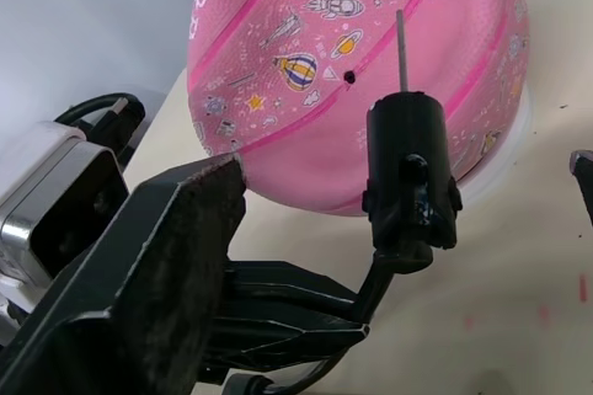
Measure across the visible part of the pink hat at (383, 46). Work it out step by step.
Actual size ≈ 16.0 cm
Endpoints: (190, 46), (528, 46)
Size in the image = 528 - 190 = 338 px
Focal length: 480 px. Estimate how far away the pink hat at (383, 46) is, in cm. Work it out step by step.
Distance from the camera = focal length · actual size / size in the image = 480 · 16.0 / 338 = 22.7 cm
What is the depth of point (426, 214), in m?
0.10
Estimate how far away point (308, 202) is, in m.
0.22
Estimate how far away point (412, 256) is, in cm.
10.8
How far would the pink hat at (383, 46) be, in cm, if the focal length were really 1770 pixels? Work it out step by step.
Distance from the camera = focal length · actual size / size in the image = 1770 · 16.0 / 338 = 83.8 cm
